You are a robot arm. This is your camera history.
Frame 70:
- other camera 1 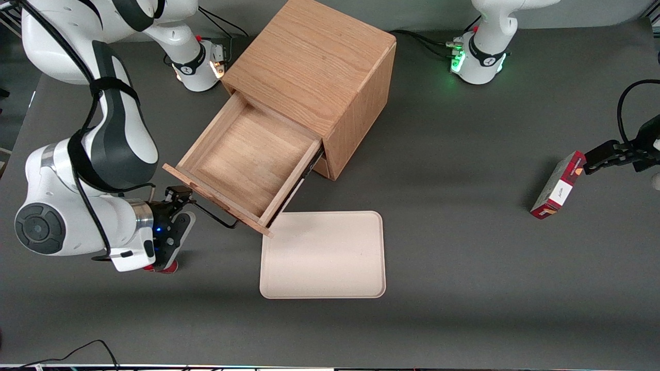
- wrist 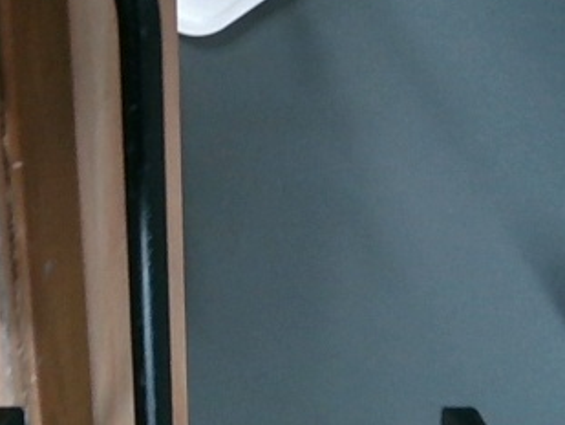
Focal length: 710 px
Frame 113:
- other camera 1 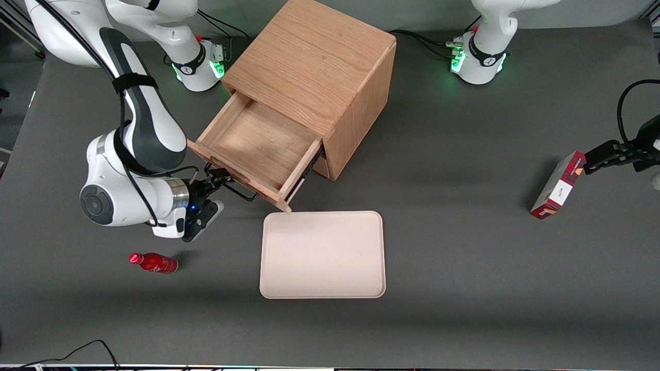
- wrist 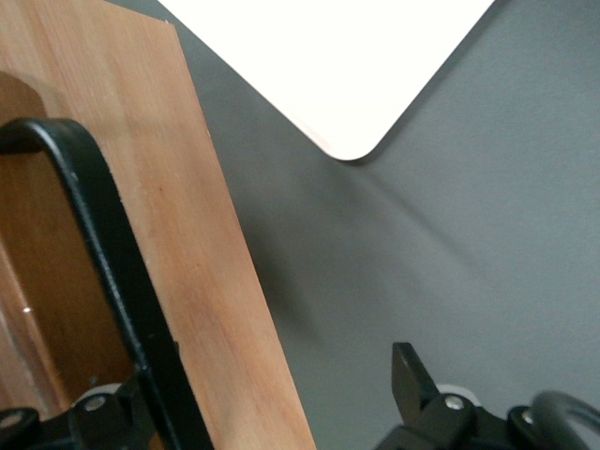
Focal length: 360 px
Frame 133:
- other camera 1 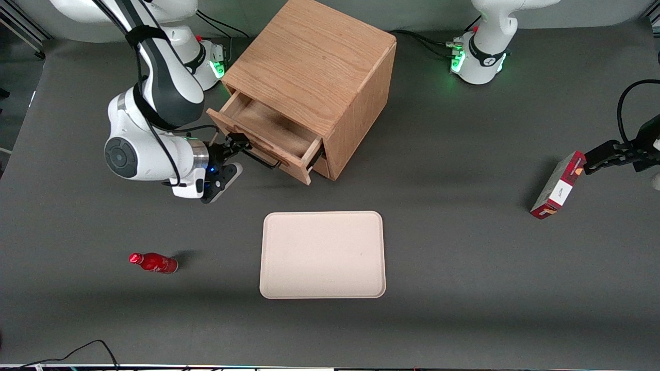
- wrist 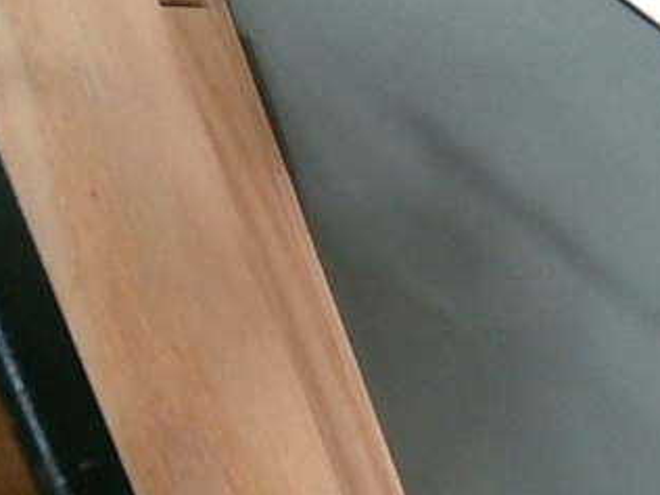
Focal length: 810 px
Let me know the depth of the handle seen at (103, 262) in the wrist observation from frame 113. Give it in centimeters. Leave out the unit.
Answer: 10.3
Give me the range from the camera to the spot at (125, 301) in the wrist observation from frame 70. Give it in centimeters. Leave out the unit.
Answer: 24.1
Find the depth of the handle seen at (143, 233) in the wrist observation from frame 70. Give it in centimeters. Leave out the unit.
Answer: 18.1
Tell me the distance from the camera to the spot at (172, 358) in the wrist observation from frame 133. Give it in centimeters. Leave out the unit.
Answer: 19.5
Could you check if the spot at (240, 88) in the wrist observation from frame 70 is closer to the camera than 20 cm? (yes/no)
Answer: no
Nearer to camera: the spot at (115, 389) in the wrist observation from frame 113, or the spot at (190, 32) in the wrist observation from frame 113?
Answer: spot at (115, 389) in the wrist observation from frame 113
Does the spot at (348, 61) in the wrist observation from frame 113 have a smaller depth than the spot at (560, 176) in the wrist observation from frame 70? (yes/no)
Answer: yes
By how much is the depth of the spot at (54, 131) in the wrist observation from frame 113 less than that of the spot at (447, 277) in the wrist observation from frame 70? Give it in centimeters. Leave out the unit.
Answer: 33.4
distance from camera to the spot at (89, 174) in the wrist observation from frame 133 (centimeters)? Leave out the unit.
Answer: 19.1
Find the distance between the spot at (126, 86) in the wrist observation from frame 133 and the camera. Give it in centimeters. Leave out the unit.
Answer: 20.9
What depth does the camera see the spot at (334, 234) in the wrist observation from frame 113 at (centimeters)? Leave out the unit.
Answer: 37.0
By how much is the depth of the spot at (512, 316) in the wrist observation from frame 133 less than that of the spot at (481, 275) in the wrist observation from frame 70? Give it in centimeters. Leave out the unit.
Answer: 5.8
